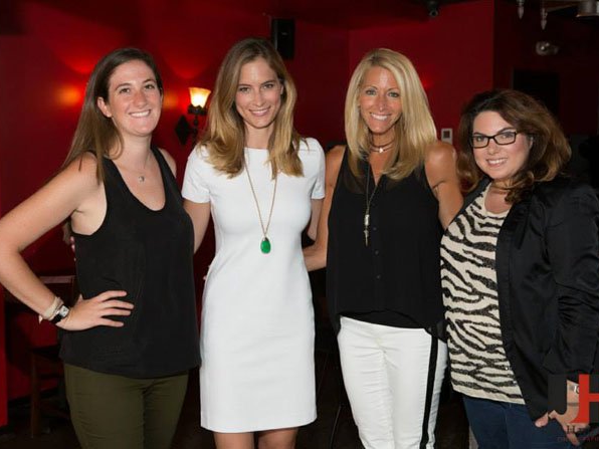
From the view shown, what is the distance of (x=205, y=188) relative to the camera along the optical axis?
2.46 meters

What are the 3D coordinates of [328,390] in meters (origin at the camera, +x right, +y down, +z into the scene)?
(0.22, 1.26, 5.46)

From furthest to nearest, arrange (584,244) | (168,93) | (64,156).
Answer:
(168,93)
(64,156)
(584,244)

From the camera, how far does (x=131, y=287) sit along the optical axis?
2.04 metres

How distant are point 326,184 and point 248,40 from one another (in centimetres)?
62

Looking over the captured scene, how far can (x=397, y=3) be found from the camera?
7425 mm

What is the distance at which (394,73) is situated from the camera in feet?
8.17

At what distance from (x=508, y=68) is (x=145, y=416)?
6719 mm

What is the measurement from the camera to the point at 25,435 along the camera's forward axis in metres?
4.59

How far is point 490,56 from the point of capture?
24.9 ft

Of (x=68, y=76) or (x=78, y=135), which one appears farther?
(x=68, y=76)

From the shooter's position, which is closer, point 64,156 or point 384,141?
point 384,141

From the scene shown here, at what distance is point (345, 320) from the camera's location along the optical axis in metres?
2.54

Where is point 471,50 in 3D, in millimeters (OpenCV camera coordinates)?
(1865, -1882, 7774)

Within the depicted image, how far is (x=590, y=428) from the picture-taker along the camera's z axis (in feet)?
6.48

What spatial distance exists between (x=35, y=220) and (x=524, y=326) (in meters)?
1.37

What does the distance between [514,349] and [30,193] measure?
13.5ft

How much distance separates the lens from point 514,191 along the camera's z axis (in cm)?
206

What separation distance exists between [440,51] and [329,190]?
5792mm

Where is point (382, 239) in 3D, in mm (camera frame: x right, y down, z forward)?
(285, 52, 2470)

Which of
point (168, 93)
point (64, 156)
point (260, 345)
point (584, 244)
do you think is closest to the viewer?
point (584, 244)

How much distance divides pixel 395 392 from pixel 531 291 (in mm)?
697

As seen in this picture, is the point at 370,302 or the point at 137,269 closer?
the point at 137,269
